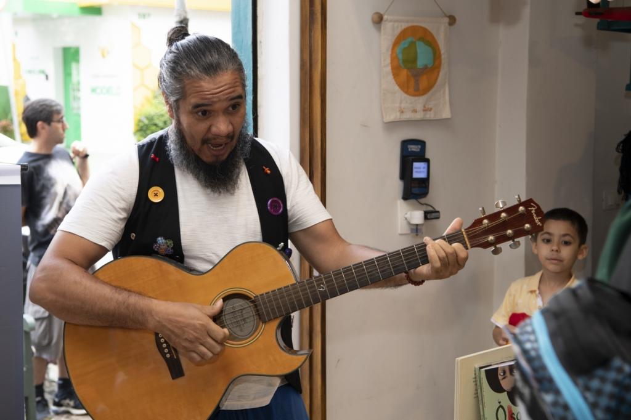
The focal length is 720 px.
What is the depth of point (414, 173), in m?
2.959
